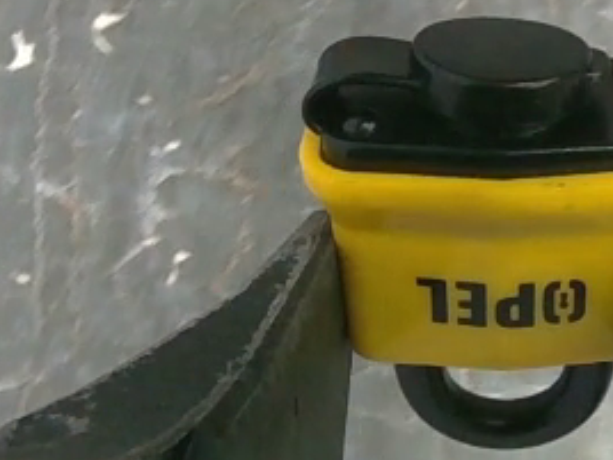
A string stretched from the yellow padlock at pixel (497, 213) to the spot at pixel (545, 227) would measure 0.007 meters.
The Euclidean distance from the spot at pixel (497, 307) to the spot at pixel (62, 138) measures 0.197 meters.
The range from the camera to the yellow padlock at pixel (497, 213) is 0.117 meters.
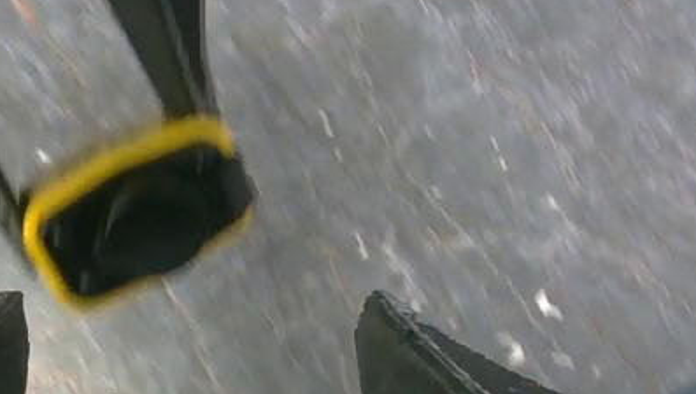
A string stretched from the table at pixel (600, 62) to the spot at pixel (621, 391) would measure 0.152 meters.
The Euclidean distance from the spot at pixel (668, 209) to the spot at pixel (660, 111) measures 0.048 meters.
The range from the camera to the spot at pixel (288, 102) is 0.357 meters.
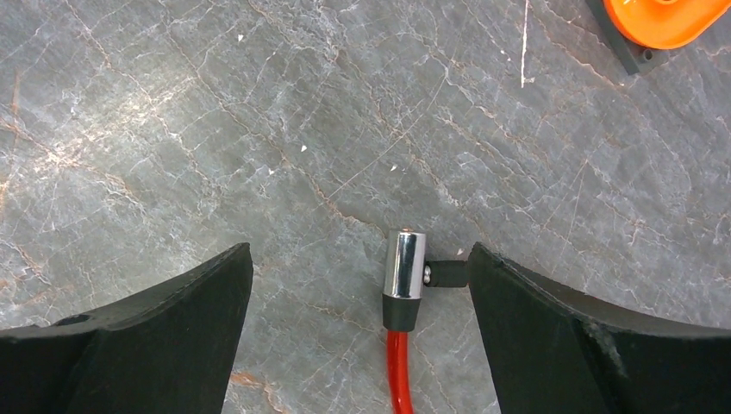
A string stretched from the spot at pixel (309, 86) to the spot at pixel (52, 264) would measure 0.169 meters.
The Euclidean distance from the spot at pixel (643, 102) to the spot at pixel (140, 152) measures 0.351 meters.
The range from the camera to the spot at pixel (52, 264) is 0.195 meters.
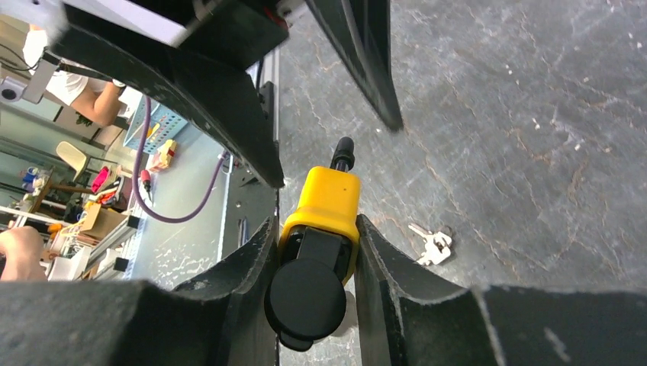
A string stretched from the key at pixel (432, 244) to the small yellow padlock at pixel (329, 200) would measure 0.164 meters.
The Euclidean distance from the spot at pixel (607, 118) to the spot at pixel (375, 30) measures 0.175 meters.
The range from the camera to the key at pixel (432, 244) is 0.258 meters.
